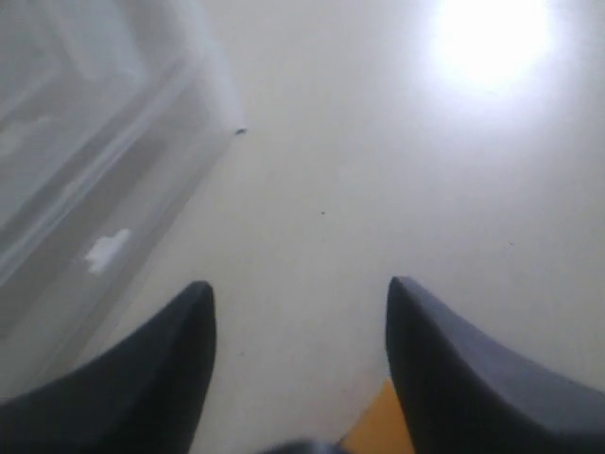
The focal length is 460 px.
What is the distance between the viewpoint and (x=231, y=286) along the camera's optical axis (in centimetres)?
26.2

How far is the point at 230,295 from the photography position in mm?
257

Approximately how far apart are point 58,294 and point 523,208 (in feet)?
0.87

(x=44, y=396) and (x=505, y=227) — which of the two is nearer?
(x=44, y=396)

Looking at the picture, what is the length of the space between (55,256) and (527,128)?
0.30 meters

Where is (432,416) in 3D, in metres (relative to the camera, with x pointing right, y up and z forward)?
(0.023, -0.037, 0.082)

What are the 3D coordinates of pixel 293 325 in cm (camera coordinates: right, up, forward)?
(-0.4, -6.1, 23.7)

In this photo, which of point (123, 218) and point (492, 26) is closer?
point (123, 218)

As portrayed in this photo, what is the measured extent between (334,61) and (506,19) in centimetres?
16.8

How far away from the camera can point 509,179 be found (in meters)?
0.29

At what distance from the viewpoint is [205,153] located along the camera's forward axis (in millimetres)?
358

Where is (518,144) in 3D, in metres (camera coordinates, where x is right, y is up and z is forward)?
(0.144, 0.041, 0.310)

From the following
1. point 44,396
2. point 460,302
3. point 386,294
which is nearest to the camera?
point 44,396

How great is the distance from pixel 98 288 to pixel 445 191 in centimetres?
21.6

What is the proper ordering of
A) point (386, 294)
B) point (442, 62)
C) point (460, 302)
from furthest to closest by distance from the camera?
1. point (442, 62)
2. point (460, 302)
3. point (386, 294)

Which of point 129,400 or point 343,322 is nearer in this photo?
point 129,400

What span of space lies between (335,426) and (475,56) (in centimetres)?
33.1

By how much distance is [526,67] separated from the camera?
376 mm

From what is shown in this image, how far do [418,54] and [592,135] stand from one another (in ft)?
0.56

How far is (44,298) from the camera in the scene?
9.82 inches

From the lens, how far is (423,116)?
35.0 cm

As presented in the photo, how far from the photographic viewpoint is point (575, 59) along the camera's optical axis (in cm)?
37.3

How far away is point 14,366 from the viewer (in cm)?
23.5
